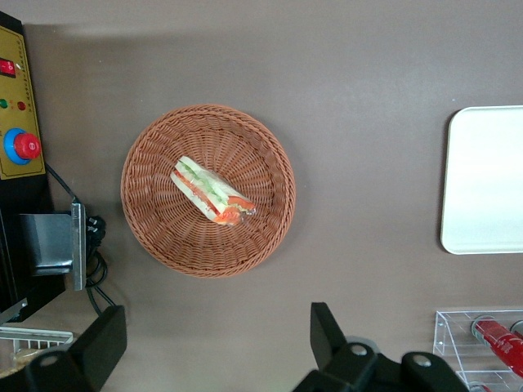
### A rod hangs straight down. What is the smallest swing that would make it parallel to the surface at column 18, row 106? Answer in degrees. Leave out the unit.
2

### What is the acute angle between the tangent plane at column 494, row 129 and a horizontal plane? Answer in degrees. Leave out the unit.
0

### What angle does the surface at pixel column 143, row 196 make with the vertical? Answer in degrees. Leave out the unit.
37

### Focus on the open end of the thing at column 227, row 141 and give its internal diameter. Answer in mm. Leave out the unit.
274

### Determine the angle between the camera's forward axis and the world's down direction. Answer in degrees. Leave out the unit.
10

